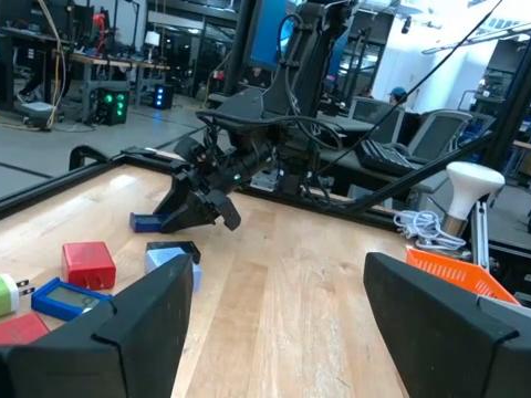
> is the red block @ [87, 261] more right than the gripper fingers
no
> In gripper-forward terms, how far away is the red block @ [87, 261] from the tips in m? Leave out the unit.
0.230
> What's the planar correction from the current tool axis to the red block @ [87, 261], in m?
0.173 left; 0.128 down
